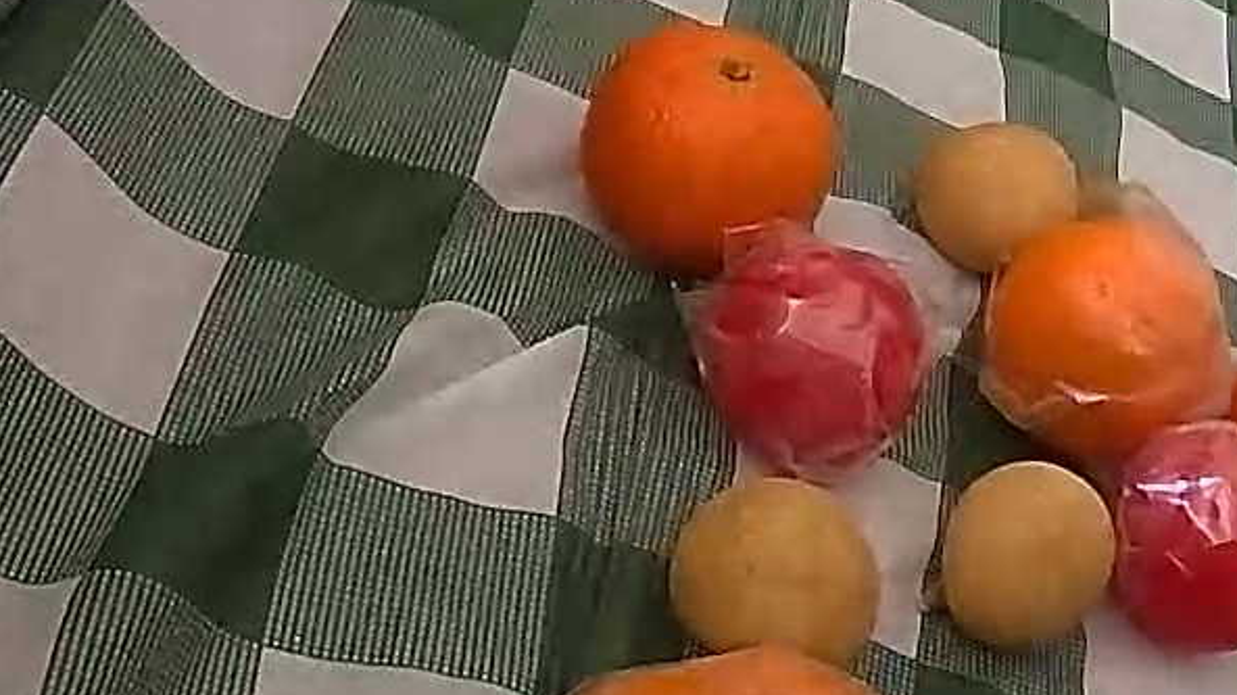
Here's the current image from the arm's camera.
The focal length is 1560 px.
> How wide is the orange fruit at [712, 128], so I know how far to open the claw?
1.5 inches
> How far does the orange fruit at [712, 128] lie from the point of view of this shot?
8.6 inches
> How far is the small tan fruit at [1025, 562] from me, looking through this camera?
8.3 inches
